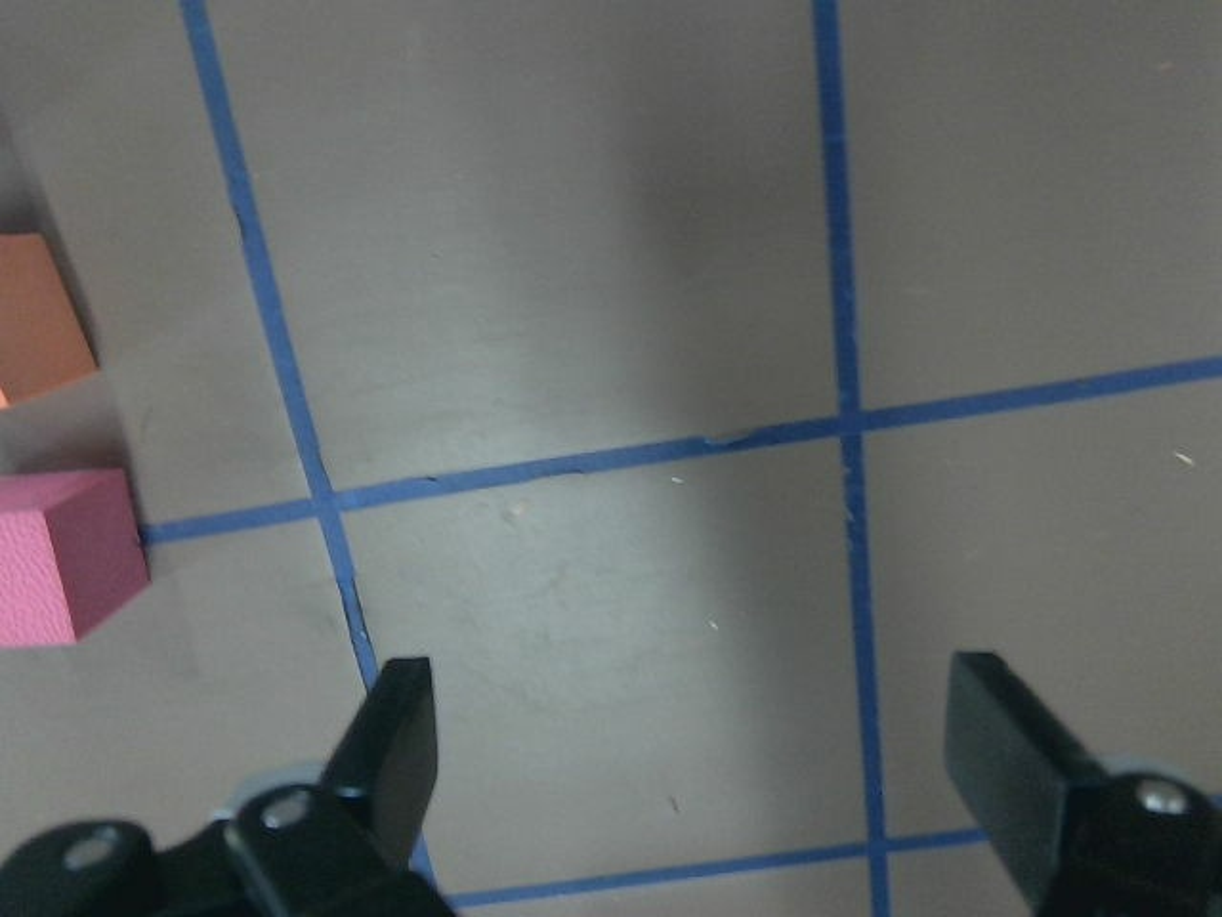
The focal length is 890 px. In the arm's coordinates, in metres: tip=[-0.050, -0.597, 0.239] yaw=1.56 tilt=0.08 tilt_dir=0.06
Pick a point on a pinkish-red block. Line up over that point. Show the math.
Pinkish-red block: pixel (69, 543)
Where the gripper would land: (661, 386)
Offset right in the image ≈ -0.242 m
Offset up in the image ≈ -0.051 m
Image right, in the arm's axes = (cos(yaw), sin(yaw)) = (cos(1.56), sin(1.56)) = (0.011, 1.000)
Image up, in the arm's axes = (-sin(yaw), cos(yaw)) = (-1.000, 0.011)
Move = offset right · image right + offset up · image up = -0.242 · (0.011, 1.000) + (-0.051) · (-1.000, 0.011) = (0.048, -0.243) m
Goal = tip + move = (-0.050, -0.597) + (0.048, -0.243) = (-0.002, -0.840) m
Length of the move = √(0.048² + (-0.243)²) = 0.248 m
Lined up before moving (within 0.02 m)? 0.248 ≥ 0.02, so no
